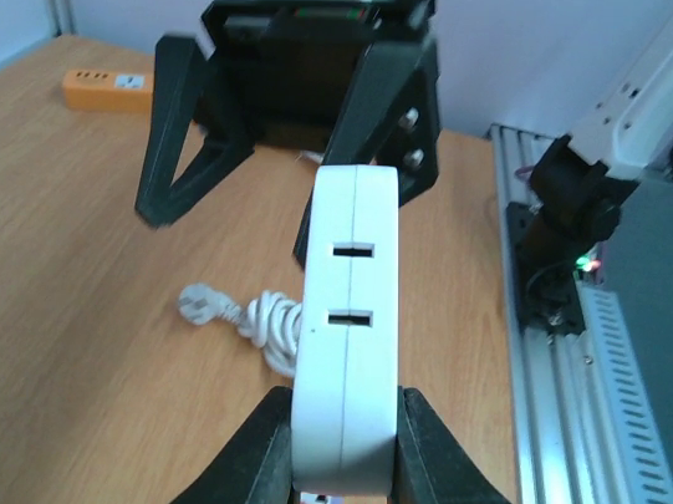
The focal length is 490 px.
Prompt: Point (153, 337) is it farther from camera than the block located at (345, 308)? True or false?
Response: true

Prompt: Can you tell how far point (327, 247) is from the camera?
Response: Approximately 8.6 cm.

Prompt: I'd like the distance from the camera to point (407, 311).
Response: 48.1 cm, roughly.

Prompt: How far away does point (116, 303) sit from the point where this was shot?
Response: I'd estimate 43.2 cm.

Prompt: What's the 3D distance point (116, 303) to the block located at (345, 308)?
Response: Just about 40.4 cm.

